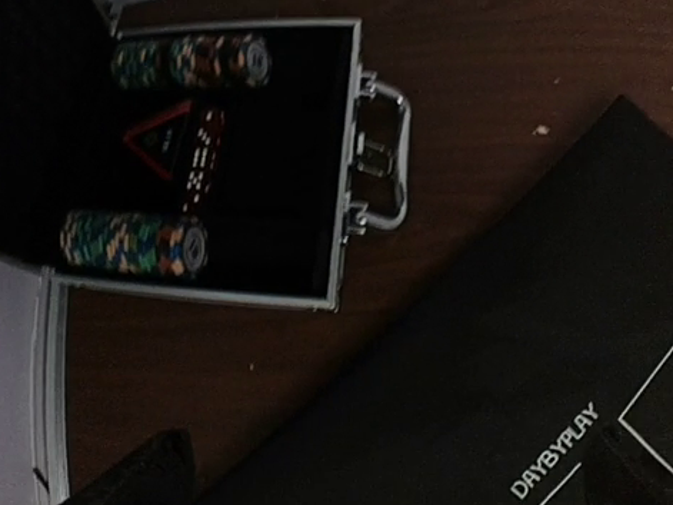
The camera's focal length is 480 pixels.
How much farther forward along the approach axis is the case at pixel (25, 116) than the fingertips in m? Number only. 0.189
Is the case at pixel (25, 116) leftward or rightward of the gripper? left
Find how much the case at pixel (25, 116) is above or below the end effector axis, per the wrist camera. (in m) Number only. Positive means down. -0.041
